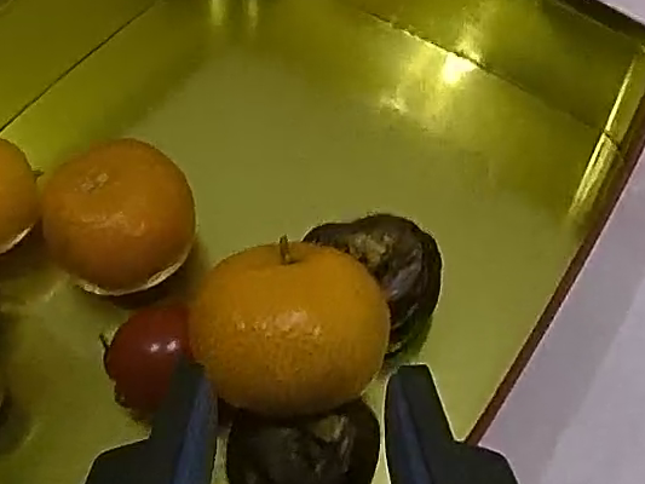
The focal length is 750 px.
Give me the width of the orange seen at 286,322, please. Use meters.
Something like 0.041 m.
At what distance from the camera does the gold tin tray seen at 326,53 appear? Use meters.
It's 0.250 m away.
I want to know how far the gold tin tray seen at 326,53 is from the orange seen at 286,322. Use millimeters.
About 129 mm.
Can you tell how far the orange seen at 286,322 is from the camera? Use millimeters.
I'd say 145 mm.
